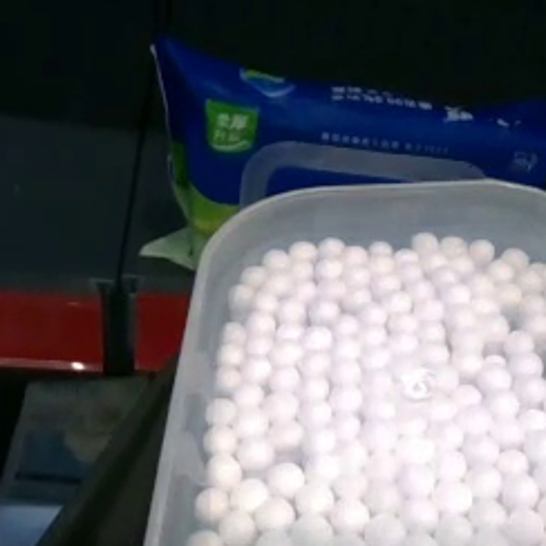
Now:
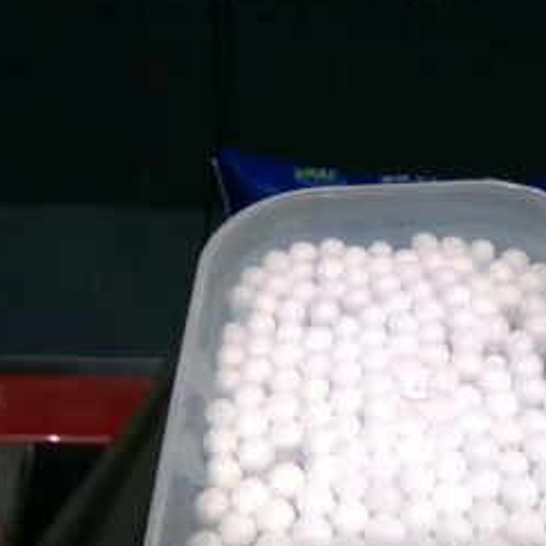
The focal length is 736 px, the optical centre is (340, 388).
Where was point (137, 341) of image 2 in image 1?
[63, 261]
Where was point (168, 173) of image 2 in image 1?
[100, 91]
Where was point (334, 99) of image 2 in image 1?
[280, 33]
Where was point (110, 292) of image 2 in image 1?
[32, 205]
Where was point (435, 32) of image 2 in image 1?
out of view
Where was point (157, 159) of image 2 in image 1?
[88, 76]
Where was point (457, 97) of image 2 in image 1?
[406, 42]
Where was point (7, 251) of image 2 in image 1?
out of view
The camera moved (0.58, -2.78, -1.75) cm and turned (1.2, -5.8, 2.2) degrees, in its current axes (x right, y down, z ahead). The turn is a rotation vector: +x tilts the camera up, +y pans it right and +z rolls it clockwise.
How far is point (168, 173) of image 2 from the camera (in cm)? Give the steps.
Match in image 1: (100, 91)
Lens distortion: small
With the camera's turn undone = (100, 91) rotated by (-1.2, 5.8, -2.2) degrees = (171, 124)
Shift in y = 124 - 173 = -49 px
Pixels from centre = 124 - 388 = -264 px
Depth = (focal length * move down - pixels from centre * move ahead) / shift = (736 * (-2.78) - (-264) * (-1.75)) / (-49) = (-2046.08 - 462) / (-49) = -2508.08 / (-49) = 51.2 cm
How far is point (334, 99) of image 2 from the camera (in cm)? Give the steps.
Match in image 1: (280, 33)
Lens distortion: small
With the camera's turn undone = (280, 33) rotated by (-1.2, 5.8, -2.2) degrees = (342, 54)
Shift in y = 54 - 99 = -45 px
Pixels from centre = 54 - 388 = -334 px
Depth = (focal length * move down - pixels from centre * move ahead) / shift = (736 * (-2.78) - (-334) * (-1.75)) / (-45) = (-2046.08 - 584.5) / (-45) = -2630.58 / (-45) = 58.5 cm
